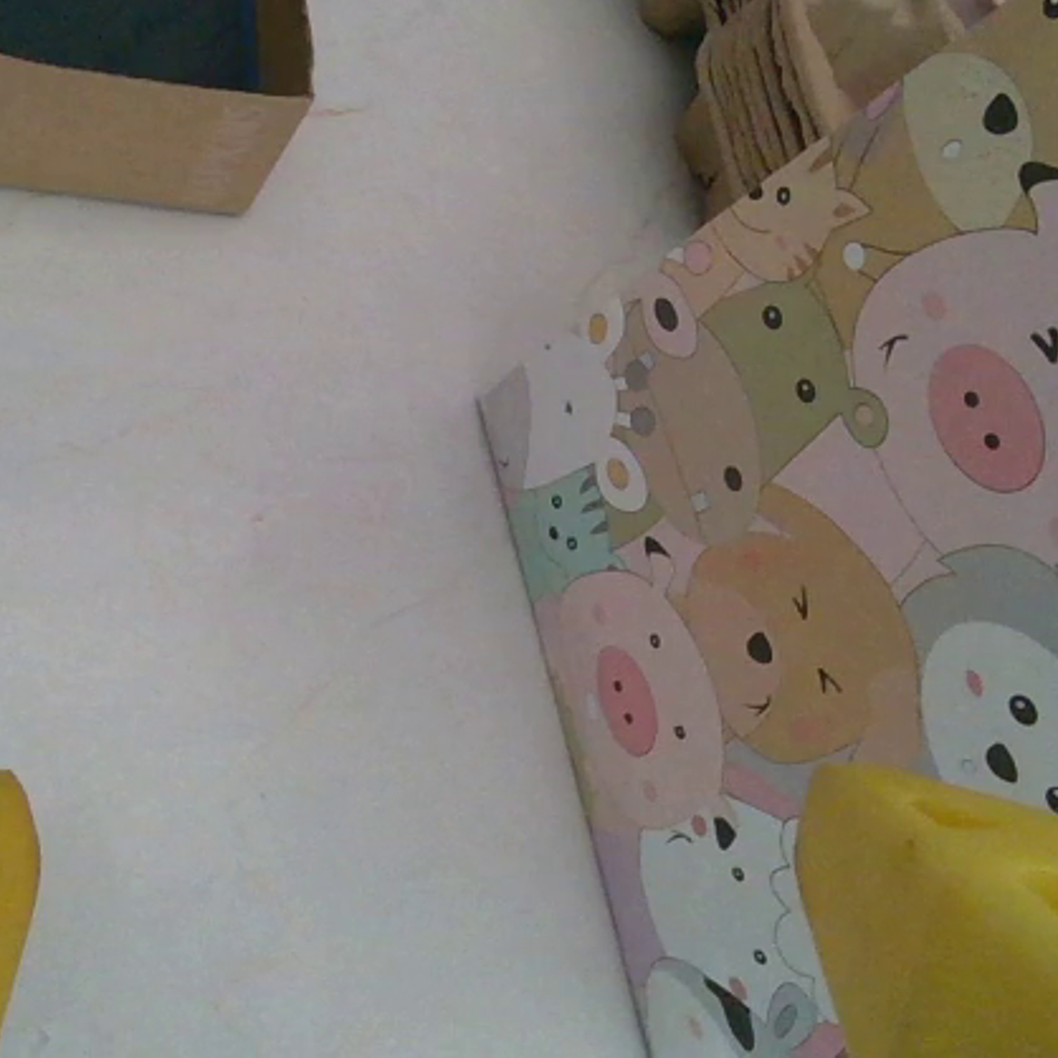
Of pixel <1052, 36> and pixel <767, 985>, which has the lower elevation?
Pixel <767, 985>
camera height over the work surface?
25.5 centimeters
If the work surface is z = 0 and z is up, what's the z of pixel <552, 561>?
2.1 centimeters
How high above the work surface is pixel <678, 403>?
8.3 centimeters
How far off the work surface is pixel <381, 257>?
0.0 centimeters
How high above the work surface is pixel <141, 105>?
4.9 centimeters
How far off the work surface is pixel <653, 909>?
2.2 centimeters
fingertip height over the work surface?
16.6 centimeters
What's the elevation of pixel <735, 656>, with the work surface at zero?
7.7 centimeters
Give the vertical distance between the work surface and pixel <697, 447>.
8.5 centimeters
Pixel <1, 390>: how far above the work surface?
0.0 centimeters
